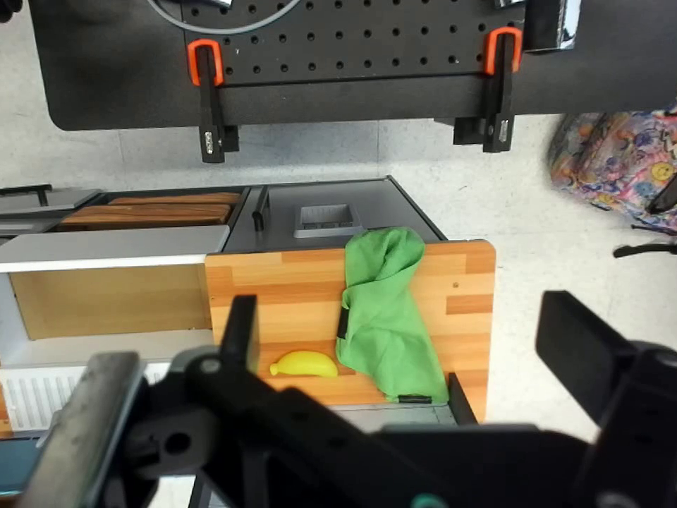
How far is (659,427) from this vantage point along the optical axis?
90 millimetres

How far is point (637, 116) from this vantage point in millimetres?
1086

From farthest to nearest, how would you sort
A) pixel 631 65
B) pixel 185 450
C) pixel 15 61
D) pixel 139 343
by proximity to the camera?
pixel 15 61 → pixel 139 343 → pixel 631 65 → pixel 185 450

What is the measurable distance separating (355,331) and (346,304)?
41mm

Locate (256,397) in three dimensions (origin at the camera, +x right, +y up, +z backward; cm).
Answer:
(-1.6, -2.7, -9.7)

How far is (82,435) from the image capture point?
0.291 feet

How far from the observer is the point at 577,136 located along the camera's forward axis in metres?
1.18

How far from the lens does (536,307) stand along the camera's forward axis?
4.475ft

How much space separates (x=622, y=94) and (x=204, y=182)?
893 millimetres

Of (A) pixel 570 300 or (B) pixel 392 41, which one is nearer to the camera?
(A) pixel 570 300

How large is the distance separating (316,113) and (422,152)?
2.307 feet

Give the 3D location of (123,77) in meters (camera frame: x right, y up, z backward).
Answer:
(-0.225, 0.184, -0.531)

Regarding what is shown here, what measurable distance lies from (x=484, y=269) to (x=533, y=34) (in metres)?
0.30

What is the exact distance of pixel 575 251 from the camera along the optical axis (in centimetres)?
131.6

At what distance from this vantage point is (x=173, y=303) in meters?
0.82

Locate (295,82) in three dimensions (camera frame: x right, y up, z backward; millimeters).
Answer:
(-46, 179, -538)

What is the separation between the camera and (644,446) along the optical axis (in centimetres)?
8.5

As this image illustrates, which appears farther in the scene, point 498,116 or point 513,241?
point 513,241

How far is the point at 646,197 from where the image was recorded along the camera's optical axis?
3.701ft

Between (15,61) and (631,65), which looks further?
(15,61)

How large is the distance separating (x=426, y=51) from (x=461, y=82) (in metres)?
0.05

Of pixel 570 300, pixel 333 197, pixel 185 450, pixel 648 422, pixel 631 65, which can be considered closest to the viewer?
pixel 648 422

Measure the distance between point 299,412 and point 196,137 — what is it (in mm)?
1181
